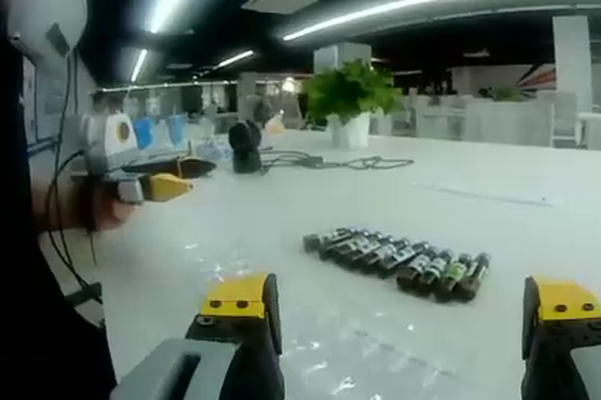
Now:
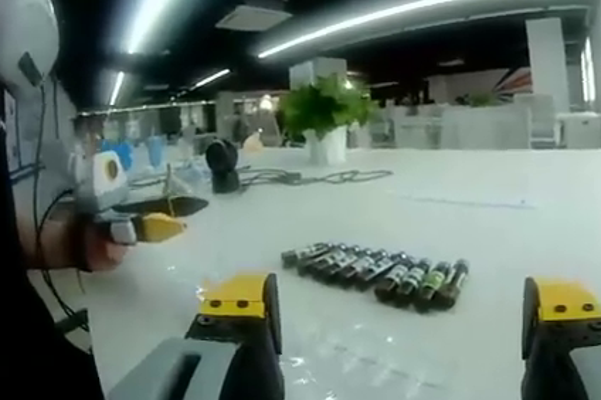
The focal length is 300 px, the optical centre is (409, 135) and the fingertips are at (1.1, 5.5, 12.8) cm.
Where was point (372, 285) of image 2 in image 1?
[393, 273]
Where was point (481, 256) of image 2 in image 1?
[502, 250]
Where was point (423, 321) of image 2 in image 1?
[443, 311]
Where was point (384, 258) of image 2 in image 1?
[407, 247]
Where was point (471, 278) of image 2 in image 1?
[492, 272]
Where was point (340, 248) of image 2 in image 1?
[363, 235]
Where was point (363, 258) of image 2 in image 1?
[386, 246]
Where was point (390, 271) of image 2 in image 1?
[412, 260]
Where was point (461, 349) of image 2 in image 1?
[479, 341]
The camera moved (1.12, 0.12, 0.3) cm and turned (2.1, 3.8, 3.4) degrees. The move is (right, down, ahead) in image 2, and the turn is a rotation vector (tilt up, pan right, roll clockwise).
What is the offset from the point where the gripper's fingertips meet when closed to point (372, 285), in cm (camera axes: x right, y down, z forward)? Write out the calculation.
Same point in image 1: (393, 273)
Lens distortion: too large to triangulate
Depth by eye ≈ 27.6 cm
Right of the camera ≈ -3.8 cm
Down from the camera ≈ 15.2 cm
Offset = (right, down, depth) − fingertips = (-3.8, 15.2, 27.6) − (1.1, 5.5, 12.8) = (-4.9, 9.7, 14.8) cm
Between the fingers? no
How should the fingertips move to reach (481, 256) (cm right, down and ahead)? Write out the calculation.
Same point in image 1: (502, 250)
Lens distortion: too large to triangulate
Depth by eye ≈ 32.3 cm
Right of the camera ≈ 8.3 cm
Down from the camera ≈ 14.0 cm
Offset = (right, down, depth) − fingertips = (8.3, 14.0, 32.3) − (1.1, 5.5, 12.8) = (7.2, 8.5, 19.5) cm
Between the fingers? no
